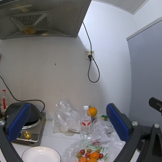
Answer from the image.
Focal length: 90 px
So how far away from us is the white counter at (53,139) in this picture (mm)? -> 465 mm
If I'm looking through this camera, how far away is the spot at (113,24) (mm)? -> 983 mm
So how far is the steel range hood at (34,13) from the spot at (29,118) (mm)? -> 769 mm
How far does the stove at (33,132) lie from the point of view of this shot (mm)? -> 398 mm
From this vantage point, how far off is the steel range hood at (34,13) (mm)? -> 480 mm
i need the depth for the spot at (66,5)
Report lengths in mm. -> 411 mm
